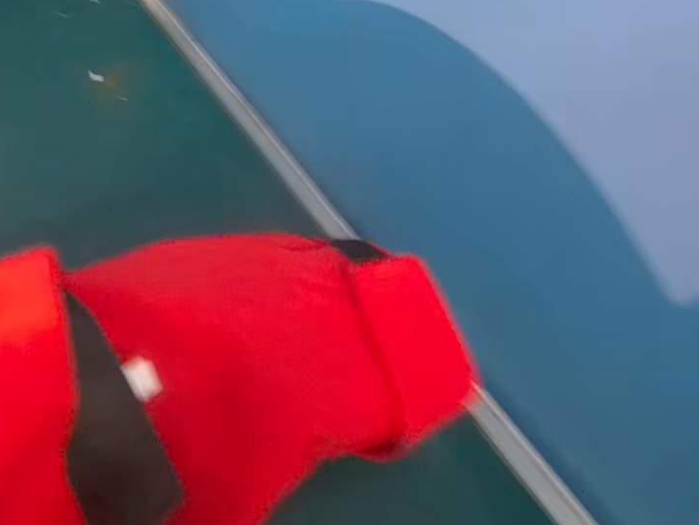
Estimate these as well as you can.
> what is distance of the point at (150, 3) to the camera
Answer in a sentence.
The camera sees the point at (150, 3) at a depth of 473 mm.
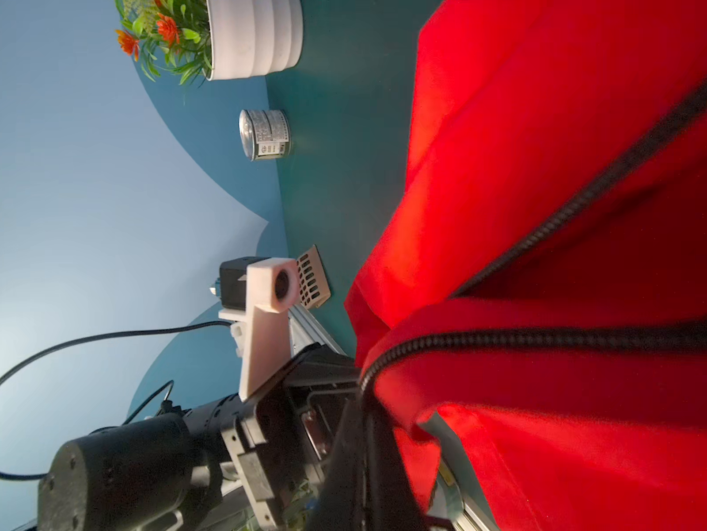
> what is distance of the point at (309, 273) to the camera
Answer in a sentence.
The camera sees the point at (309, 273) at a depth of 517 mm.
